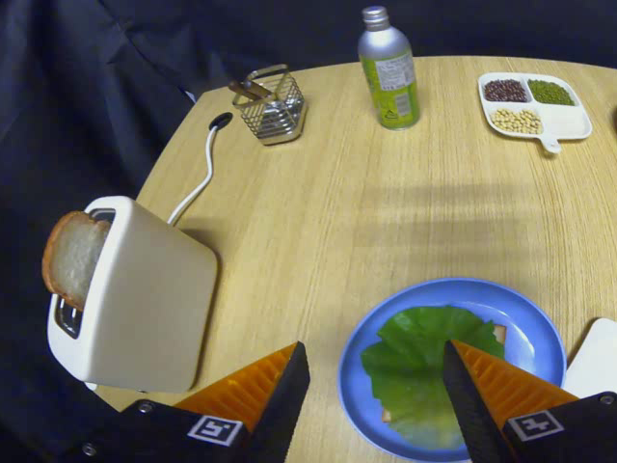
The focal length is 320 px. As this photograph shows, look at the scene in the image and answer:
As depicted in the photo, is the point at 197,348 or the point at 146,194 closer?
the point at 197,348

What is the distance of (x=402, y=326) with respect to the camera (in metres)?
0.274

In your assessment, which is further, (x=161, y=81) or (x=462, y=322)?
(x=161, y=81)

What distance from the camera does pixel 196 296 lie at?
1.183 ft

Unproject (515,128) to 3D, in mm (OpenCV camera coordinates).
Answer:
(268, -159, 334)

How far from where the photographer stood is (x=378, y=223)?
36.4 cm

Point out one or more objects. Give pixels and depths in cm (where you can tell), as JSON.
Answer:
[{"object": "wire basket", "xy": [270, 104]}, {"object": "white toaster", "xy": [145, 305], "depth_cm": 28.9}, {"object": "metal bottle", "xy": [388, 68], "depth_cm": 31.9}, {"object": "green leaf", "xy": [415, 363], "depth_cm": 25.3}, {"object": "blue plate", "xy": [521, 319], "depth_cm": 23.5}, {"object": "round wooden table", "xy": [424, 208], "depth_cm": 34.8}]

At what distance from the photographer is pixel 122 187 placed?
90.2cm

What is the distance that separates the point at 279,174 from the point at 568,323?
43.6 centimetres

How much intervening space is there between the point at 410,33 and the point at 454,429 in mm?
748

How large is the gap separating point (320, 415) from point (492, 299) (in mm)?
223

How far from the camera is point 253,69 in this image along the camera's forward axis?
0.846m

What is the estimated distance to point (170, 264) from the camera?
0.326 meters

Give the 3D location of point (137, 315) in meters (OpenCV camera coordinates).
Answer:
(-0.178, 0.096, 0.278)

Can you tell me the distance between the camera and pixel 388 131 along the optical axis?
429mm

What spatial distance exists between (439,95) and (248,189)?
345 millimetres

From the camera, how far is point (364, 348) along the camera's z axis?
278 mm

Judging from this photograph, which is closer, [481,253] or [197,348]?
[481,253]
